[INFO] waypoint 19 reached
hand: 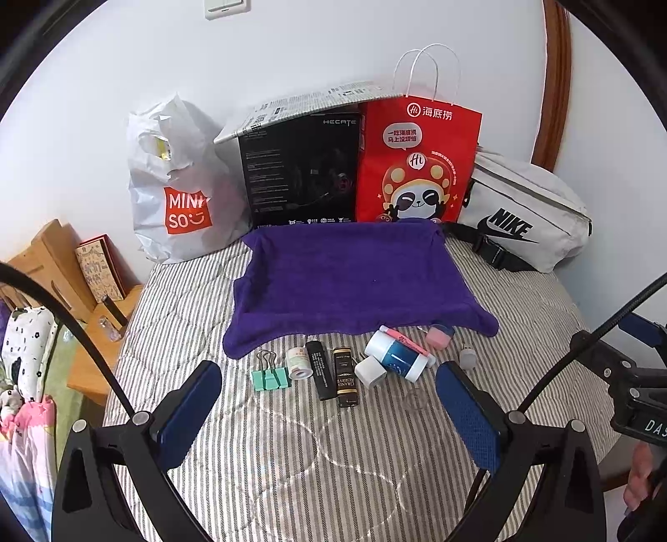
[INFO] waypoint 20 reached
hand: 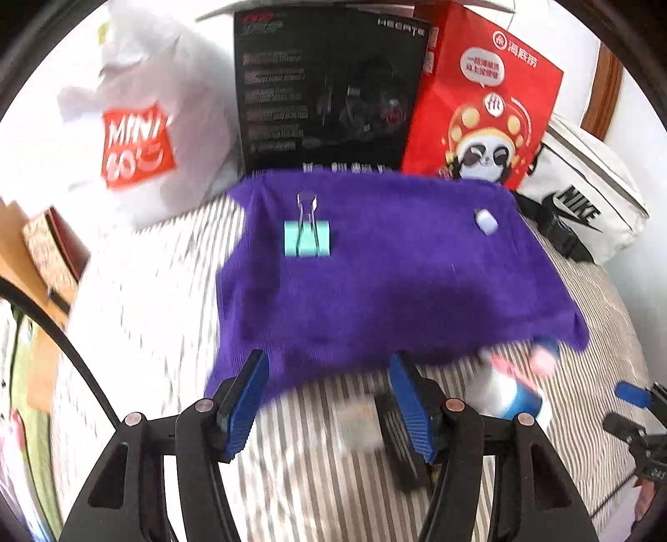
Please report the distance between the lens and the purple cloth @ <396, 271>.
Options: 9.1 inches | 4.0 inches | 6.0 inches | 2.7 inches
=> 9.1 inches
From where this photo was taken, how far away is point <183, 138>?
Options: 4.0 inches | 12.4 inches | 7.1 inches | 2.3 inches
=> 7.1 inches
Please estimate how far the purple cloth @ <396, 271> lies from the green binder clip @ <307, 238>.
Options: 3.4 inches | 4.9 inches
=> 3.4 inches
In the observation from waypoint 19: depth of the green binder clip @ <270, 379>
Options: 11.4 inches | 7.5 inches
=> 11.4 inches
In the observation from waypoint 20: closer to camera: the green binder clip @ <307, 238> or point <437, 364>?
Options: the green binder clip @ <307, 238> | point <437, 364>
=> point <437, 364>
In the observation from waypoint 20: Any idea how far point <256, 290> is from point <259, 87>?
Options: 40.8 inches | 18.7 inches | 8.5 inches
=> 8.5 inches
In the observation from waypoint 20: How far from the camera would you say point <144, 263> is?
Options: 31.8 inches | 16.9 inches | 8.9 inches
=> 8.9 inches
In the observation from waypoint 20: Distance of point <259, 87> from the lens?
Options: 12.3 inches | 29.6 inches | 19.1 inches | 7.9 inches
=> 7.9 inches
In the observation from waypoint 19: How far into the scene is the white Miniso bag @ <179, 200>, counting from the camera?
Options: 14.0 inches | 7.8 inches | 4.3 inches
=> 14.0 inches
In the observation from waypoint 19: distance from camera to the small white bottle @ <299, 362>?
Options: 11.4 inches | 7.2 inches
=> 11.4 inches
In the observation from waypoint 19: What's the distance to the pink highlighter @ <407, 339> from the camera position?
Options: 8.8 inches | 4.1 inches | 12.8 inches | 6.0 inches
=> 12.8 inches
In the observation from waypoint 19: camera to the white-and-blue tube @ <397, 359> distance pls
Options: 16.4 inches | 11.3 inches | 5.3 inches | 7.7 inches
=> 11.3 inches
